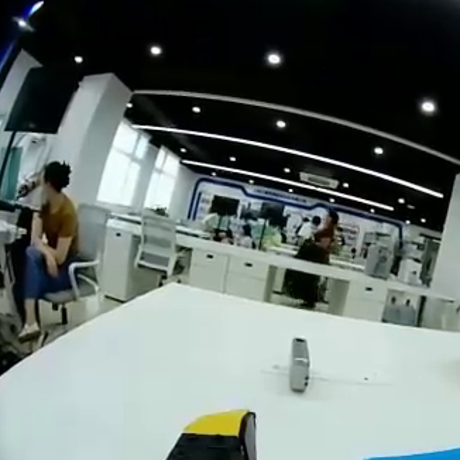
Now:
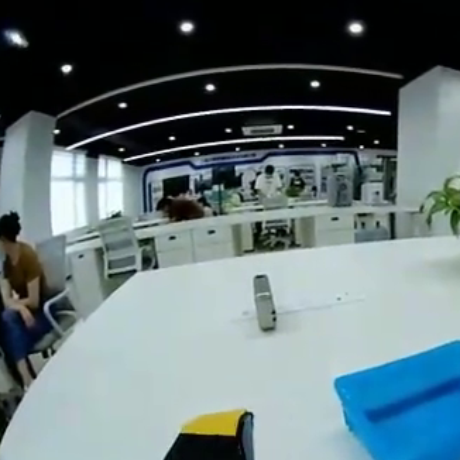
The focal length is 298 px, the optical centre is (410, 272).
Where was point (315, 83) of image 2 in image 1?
[378, 150]
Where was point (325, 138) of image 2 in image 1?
[375, 205]
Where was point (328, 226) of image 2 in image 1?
[360, 294]
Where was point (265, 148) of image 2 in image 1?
[317, 198]
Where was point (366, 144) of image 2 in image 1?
[412, 220]
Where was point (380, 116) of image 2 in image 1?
[432, 196]
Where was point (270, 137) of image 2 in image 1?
[324, 189]
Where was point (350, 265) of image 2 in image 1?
[381, 347]
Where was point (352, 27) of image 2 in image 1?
[424, 105]
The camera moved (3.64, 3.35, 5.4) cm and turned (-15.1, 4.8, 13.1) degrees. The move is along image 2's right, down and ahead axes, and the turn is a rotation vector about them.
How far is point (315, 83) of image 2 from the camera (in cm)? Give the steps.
In image 1: (378, 150)
Lens distortion: too large to triangulate
Depth ≈ 358.1 cm
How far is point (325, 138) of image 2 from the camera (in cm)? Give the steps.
In image 1: (375, 205)
Lens distortion: too large to triangulate
Depth ≈ 502.2 cm
